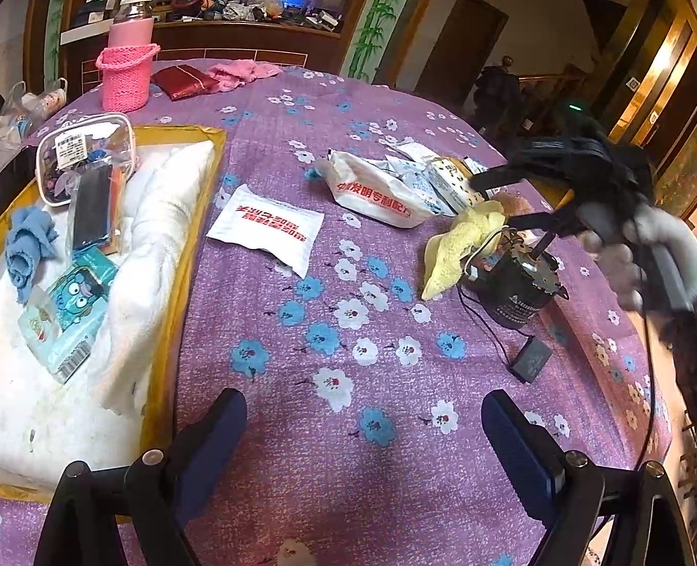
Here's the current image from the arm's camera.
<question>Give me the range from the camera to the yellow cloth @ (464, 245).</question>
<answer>239 mm</answer>
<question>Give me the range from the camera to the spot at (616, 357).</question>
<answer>268 mm</answer>
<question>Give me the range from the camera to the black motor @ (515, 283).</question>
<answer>226 mm</answer>
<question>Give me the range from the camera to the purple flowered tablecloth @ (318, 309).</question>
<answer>203 mm</answer>
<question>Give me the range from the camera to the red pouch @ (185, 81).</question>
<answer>388 mm</answer>
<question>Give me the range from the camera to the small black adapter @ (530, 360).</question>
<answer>208 mm</answer>
